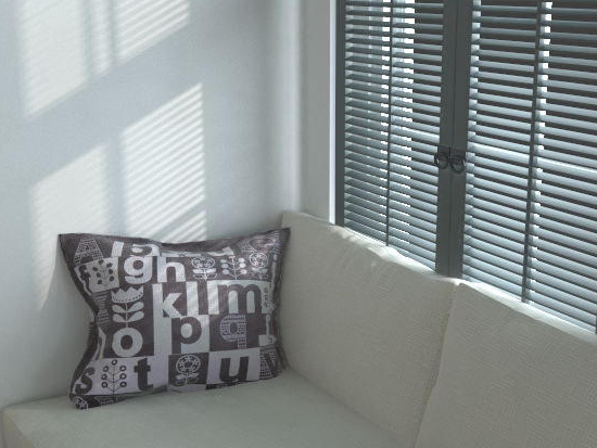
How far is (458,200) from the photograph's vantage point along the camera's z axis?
1.85 m

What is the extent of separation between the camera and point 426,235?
197 cm

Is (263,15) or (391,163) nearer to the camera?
(391,163)

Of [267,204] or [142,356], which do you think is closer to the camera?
[142,356]

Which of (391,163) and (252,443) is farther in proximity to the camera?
(391,163)

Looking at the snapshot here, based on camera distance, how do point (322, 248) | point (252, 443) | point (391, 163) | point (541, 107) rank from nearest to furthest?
point (541, 107) < point (252, 443) < point (391, 163) < point (322, 248)

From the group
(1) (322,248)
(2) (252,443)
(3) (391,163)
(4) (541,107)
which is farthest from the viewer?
(1) (322,248)

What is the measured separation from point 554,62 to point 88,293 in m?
1.13

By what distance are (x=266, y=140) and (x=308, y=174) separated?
15cm

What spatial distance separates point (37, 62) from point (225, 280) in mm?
616

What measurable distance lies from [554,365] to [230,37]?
3.63ft

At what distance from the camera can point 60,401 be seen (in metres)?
2.12

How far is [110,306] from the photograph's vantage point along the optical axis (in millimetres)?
2092

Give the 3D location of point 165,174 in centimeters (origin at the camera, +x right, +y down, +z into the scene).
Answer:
(-31, -11, 222)

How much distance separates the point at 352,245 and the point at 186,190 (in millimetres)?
425

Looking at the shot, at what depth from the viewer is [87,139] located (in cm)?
211

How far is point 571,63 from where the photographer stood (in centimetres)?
156

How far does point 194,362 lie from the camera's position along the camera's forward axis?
6.91ft

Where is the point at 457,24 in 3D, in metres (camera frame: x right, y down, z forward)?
(0.30, -0.37, 1.80)

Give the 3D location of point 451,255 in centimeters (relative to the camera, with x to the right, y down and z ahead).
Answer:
(30, 6, 190)

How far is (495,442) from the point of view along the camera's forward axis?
1606mm

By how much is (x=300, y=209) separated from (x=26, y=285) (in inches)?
27.3

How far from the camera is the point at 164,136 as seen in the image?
2.20 meters
